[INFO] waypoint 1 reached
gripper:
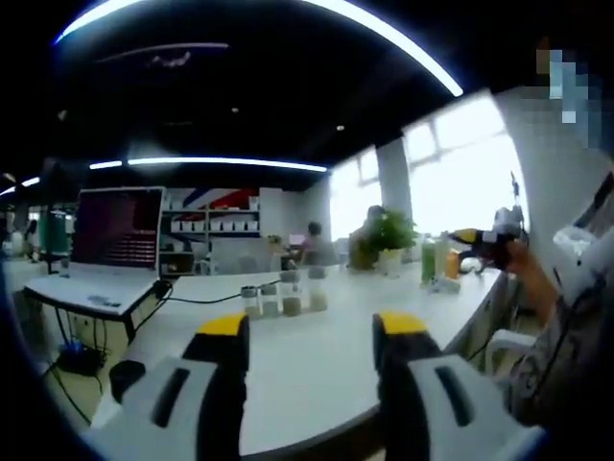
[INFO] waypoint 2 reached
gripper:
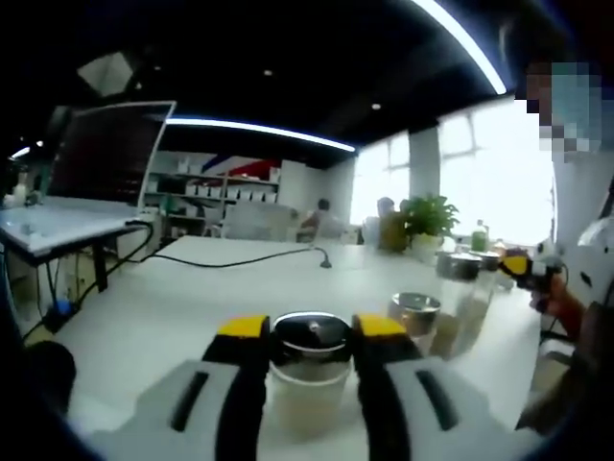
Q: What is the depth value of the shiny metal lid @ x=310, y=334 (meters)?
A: 0.1 metres.
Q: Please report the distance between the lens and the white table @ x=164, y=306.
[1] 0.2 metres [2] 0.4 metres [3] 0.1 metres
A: [1] 0.2 metres
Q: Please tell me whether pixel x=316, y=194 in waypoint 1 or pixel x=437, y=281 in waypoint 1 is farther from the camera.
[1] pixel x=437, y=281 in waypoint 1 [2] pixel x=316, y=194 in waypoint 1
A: [2] pixel x=316, y=194 in waypoint 1
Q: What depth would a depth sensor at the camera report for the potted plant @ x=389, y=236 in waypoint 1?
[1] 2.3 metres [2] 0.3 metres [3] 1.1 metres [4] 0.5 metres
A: [3] 1.1 metres
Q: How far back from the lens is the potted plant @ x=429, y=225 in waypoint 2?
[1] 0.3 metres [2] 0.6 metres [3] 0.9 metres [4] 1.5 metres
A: [3] 0.9 metres
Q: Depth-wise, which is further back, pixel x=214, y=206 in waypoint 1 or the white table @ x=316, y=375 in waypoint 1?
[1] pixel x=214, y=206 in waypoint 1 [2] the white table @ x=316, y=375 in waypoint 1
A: [1] pixel x=214, y=206 in waypoint 1
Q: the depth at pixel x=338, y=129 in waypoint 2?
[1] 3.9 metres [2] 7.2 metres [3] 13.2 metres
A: [1] 3.9 metres
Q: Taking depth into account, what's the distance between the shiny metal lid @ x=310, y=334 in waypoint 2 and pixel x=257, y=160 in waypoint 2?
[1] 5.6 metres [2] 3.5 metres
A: [1] 5.6 metres
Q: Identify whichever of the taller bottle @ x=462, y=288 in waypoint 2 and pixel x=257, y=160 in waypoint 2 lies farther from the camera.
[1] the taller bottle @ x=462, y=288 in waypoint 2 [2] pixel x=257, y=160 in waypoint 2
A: [2] pixel x=257, y=160 in waypoint 2
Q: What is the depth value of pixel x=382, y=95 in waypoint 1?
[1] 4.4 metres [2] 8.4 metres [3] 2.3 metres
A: [3] 2.3 metres
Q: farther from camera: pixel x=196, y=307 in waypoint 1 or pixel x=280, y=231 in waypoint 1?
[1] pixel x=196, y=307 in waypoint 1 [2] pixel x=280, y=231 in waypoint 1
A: [2] pixel x=280, y=231 in waypoint 1
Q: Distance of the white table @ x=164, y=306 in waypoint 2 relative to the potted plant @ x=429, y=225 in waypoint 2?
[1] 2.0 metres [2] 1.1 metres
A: [2] 1.1 metres
